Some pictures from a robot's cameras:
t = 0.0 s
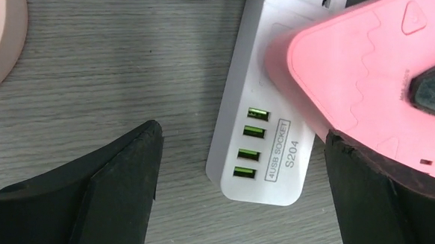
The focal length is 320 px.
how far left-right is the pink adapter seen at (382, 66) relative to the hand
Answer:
Right 0.066 metres.
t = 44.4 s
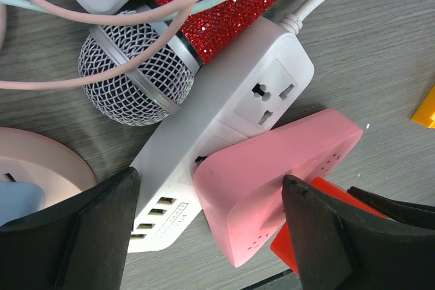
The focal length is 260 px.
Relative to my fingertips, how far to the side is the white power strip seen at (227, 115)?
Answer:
Right 0.008 metres.
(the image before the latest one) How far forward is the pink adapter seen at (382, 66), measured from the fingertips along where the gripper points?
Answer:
Approx. 0.026 metres.
